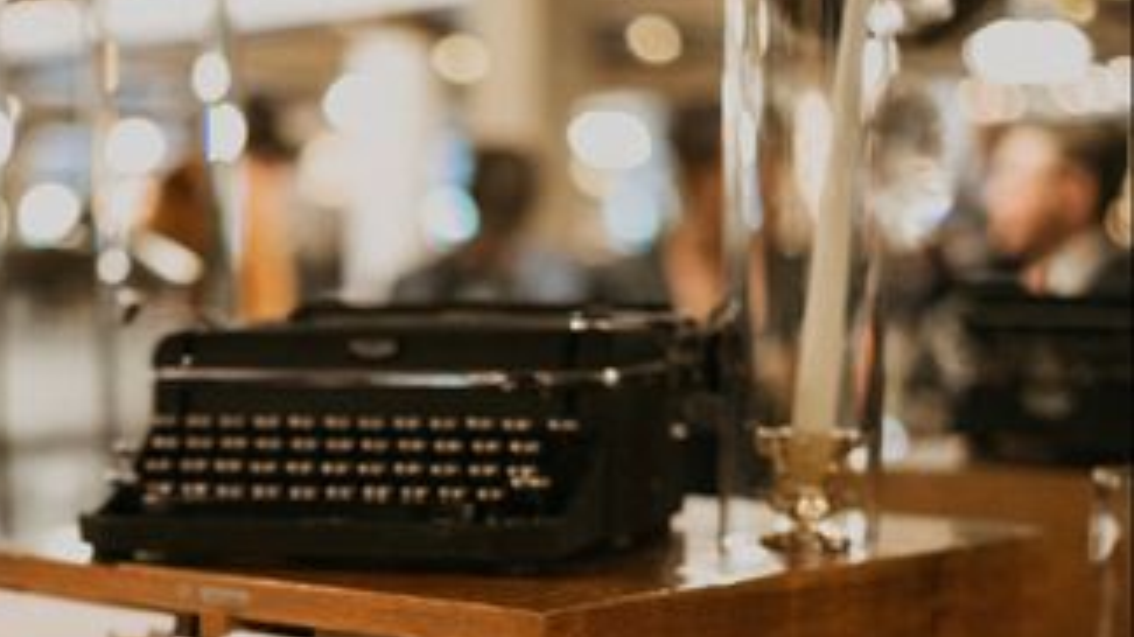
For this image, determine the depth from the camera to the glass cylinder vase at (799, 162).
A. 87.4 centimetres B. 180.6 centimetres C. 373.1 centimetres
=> B.
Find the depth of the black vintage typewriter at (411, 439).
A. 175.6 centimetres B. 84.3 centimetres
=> A.
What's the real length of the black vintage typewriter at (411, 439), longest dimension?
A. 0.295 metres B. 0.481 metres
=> A.
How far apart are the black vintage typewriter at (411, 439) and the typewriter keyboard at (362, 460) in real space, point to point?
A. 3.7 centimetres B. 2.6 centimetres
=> B.
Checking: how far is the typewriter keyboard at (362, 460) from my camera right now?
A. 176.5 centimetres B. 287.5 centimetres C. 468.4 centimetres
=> A.
